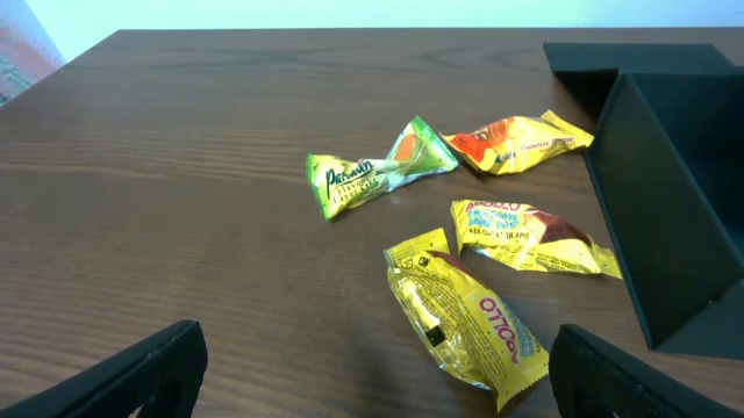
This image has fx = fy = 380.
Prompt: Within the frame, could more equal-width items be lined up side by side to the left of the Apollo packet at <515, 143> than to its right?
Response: Yes

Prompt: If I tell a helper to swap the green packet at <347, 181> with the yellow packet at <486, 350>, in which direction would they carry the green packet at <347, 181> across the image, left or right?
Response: Right

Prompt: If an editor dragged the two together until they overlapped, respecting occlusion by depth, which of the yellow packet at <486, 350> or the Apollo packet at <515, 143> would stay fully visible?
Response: The yellow packet

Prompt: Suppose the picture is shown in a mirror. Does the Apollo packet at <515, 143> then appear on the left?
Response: Yes

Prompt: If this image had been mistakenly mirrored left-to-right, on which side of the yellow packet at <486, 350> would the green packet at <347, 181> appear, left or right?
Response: Right

